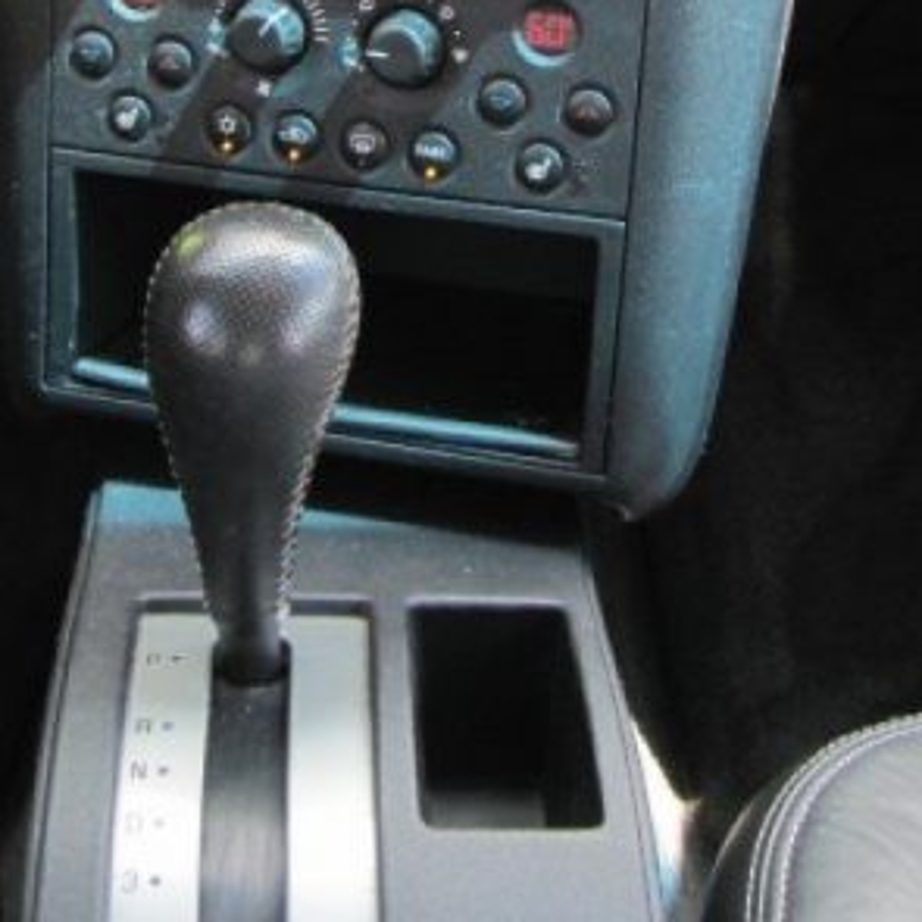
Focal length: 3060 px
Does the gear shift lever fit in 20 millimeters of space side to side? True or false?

False.

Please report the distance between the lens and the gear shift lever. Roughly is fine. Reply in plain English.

The image puts the gear shift lever at a depth of 833 millimeters.

